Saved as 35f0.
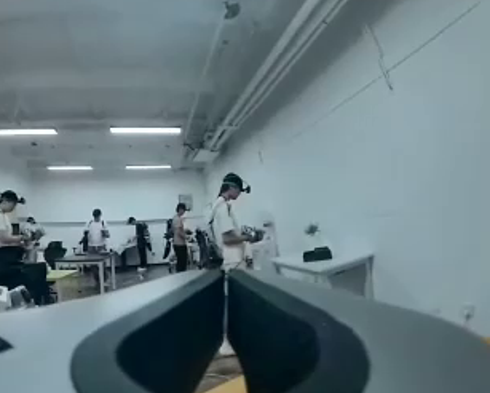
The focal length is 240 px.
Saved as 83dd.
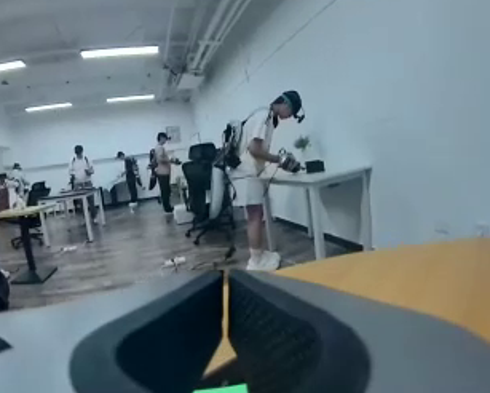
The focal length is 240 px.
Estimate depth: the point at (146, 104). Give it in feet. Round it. 17 ft
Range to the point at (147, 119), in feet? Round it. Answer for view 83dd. 18 ft
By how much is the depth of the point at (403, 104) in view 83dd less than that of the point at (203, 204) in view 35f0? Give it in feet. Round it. 17 ft
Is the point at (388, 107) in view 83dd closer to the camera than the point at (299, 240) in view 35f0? Yes
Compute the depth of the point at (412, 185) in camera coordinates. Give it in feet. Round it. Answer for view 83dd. 5 ft
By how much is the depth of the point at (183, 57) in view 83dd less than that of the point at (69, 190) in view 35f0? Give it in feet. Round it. 3 ft
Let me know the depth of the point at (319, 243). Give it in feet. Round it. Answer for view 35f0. 9 ft
